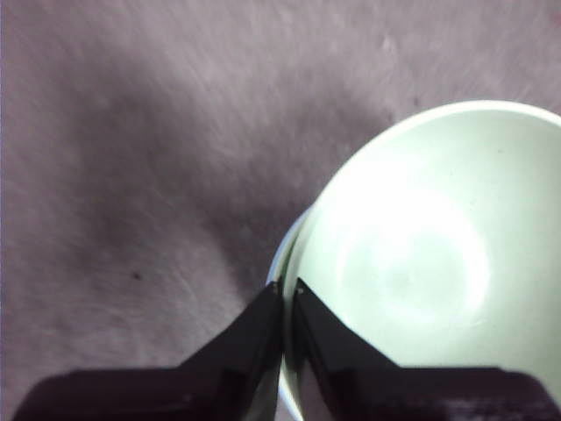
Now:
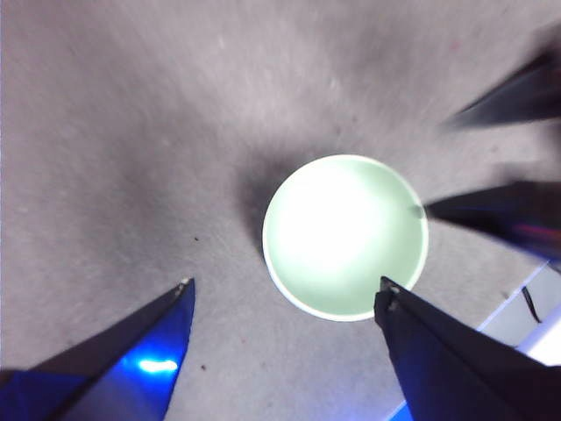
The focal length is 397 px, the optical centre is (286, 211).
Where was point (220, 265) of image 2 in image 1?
[176, 328]
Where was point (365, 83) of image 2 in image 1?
[433, 51]
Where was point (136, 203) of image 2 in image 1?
[32, 200]
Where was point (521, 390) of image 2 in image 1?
on the gripper
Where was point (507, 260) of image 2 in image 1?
out of view
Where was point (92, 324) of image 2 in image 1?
out of view
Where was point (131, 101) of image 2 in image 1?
[52, 25]
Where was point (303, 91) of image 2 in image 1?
[341, 49]
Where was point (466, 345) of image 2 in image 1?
on the gripper
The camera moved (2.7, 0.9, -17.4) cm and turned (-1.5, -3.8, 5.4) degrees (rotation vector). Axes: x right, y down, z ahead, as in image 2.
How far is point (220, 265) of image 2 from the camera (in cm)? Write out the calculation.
Match in image 1: (176, 328)
Lens distortion: small
Without the rotation = (176, 328) rotated by (1.5, 3.8, -5.4) degrees = (215, 324)
Shift in y = 324 - 265 = 59 px
Pixels from centre = 324 - 211 = 113 px
Depth = (focal length · move down - pixels from centre · move ahead) / shift = (397 · 0.9 - 113 · (-17.4)) / 59 = (357.3 - (-1966.2)) / 59 = 2323.5 / 59 = 39.4 cm
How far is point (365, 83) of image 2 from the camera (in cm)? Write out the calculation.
Match in image 1: (433, 51)
Lens distortion: small
Without the rotation = (433, 51) rotated by (1.5, 3.8, -5.4) degrees = (449, 19)
Shift in x = 449 - 365 = 84 px
Pixels from centre = 449 - 286 = 163 px
Depth = (focal length · move right - pixels from centre · move ahead) / shift = (397 · 2.7 - 163 · (-17.4)) / 84 = (1071.9 - (-2836.2)) / 84 = 3908.1 / 84 = 46.5 cm
